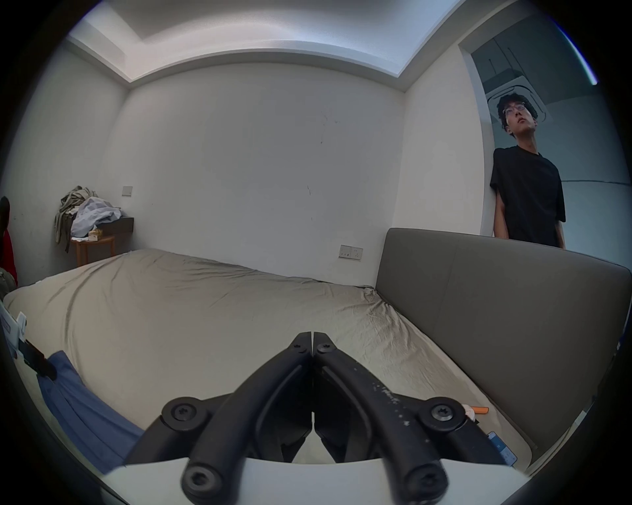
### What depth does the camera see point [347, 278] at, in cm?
It's about 140.2 centimeters away.

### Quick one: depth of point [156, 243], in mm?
Looks like 1230 millimeters.

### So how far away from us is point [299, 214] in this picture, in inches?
Looks like 51.3 inches.

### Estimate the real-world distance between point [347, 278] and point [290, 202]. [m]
Just about 0.705 meters.

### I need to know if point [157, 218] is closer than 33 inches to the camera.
No.

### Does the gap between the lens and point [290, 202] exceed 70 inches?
No.

